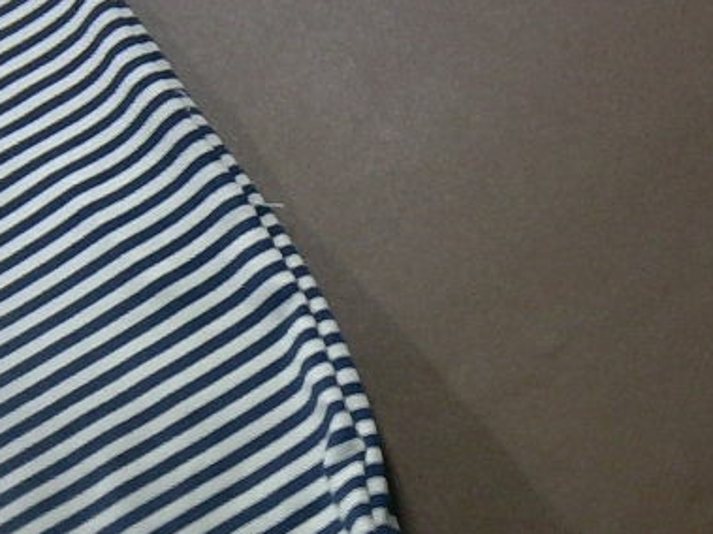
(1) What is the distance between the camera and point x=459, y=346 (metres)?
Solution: Around 0.202 metres.
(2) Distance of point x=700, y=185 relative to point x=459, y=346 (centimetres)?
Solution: Around 6.9 centimetres.
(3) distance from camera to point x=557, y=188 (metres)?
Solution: Around 0.209 metres.
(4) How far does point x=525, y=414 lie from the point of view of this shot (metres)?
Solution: Around 0.196 metres.
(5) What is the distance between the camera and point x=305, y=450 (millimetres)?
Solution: Around 194 millimetres.
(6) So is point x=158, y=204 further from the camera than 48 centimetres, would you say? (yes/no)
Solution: No.
